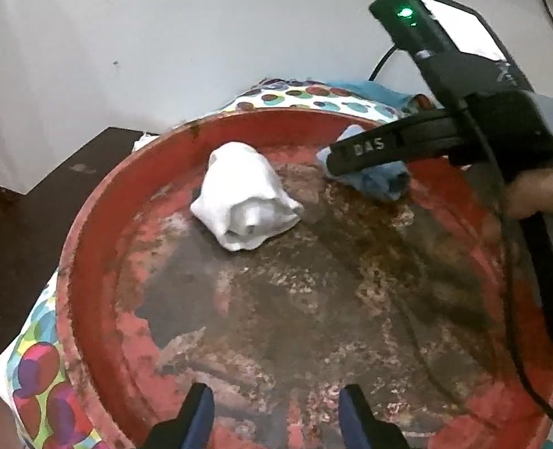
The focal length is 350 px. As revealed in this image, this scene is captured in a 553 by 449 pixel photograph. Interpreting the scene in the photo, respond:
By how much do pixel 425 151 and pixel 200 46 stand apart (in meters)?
0.47

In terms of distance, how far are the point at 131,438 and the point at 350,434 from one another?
3.53 inches

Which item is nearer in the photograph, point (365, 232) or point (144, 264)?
point (144, 264)

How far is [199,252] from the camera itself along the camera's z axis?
23.3cm

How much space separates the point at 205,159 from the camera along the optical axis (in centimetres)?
30.1

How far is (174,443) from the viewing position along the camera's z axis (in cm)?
7.3

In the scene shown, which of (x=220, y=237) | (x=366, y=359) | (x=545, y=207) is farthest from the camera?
(x=220, y=237)

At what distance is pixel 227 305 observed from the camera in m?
0.20

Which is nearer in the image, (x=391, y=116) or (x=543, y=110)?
(x=543, y=110)

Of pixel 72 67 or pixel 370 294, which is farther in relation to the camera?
pixel 72 67

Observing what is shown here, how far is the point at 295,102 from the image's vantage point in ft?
1.22

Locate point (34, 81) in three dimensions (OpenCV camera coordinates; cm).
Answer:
(-60.2, -41.0, 67.3)

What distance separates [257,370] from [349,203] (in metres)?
0.17

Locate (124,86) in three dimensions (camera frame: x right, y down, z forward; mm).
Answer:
(-294, -290, 608)

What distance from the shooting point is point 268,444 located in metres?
0.14

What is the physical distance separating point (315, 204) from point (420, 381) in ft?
0.52

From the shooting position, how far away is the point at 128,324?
7.36 inches

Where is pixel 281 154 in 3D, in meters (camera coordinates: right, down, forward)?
(0.005, -0.068, 0.329)

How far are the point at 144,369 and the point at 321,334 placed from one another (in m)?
0.10

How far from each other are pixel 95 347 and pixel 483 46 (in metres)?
0.27

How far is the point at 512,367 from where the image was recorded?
0.605 ft

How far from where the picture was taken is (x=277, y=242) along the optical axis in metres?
0.25

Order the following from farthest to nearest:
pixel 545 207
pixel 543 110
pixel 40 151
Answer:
pixel 40 151 → pixel 545 207 → pixel 543 110
